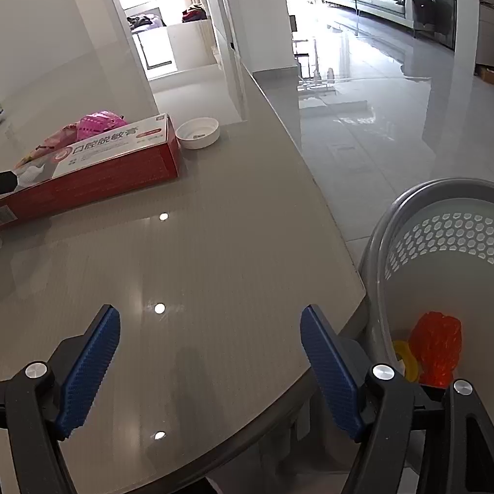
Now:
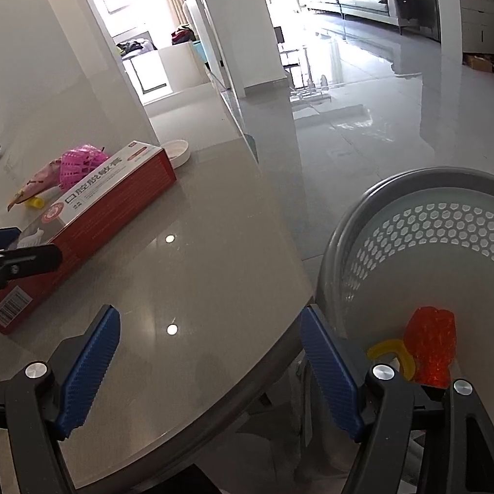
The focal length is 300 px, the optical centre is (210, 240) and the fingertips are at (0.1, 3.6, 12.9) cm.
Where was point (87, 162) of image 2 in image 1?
[107, 129]
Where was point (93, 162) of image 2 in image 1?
[112, 129]
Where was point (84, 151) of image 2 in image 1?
[105, 117]
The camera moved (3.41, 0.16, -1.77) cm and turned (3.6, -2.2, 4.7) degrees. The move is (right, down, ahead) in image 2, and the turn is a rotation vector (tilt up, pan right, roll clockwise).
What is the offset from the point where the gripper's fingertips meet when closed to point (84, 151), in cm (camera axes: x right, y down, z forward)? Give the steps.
In image 1: (105, 117)
Lens distortion: noticeable, but triangulation still works here
Without the rotation = (105, 117) rotated by (-3.6, 2.2, -4.7) degrees = (111, 148)
Disparity in x = 111 - 84 = 27 px
Pixels from centre = 111 - 210 = -99 px
Depth = (focal length × move right - pixels from centre × move ahead) / disparity = (300 × 3.41 - (-99) × (-1.77)) / 27 = (1023 - 175.23) / 27 = 847.77 / 27 = 31.4 cm
Right of the camera ≈ -14.5 cm
Down from the camera ≈ -10.2 cm
From the fingertips = (right, down, depth) - fingertips = (-14.5, -10.2, 31.4) - (0.1, 3.6, 12.9) = (-14.6, -13.8, 18.5) cm
Between the fingers? no
